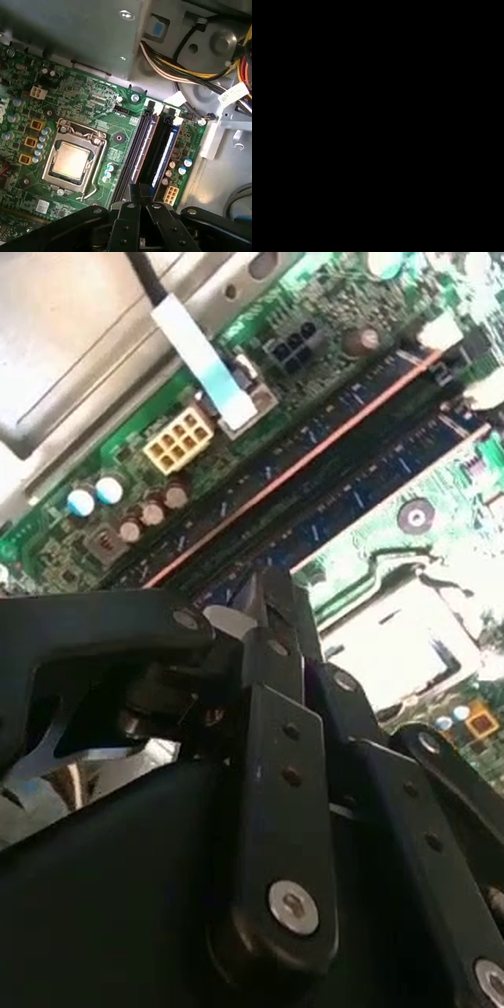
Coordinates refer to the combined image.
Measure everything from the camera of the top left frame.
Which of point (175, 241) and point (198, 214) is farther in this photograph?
point (198, 214)

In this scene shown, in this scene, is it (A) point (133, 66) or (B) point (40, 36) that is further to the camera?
(A) point (133, 66)

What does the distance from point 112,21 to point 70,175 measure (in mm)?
159

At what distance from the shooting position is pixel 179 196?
221mm

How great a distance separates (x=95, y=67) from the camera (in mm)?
205

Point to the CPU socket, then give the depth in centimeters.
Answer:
[70,161], 20.6 centimeters

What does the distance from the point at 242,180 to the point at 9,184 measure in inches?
10.01

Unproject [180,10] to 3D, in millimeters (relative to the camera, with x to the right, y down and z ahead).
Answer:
(57, -120, 217)

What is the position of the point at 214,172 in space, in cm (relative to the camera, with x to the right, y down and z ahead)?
(9.9, 5.3, 23.3)

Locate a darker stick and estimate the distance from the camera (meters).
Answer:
(143,151), 0.192 meters

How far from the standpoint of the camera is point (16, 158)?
210 millimetres

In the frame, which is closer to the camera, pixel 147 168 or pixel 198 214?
pixel 198 214

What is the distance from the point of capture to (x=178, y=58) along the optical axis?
0.718 ft

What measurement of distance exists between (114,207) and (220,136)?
149mm

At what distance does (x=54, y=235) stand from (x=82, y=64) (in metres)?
0.168

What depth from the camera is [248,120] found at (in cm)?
21.6

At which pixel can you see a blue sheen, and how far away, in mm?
(165,154), 200 mm

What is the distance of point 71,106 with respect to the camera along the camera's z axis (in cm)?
20.8

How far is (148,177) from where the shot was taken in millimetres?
205

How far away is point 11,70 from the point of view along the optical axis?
0.205 m
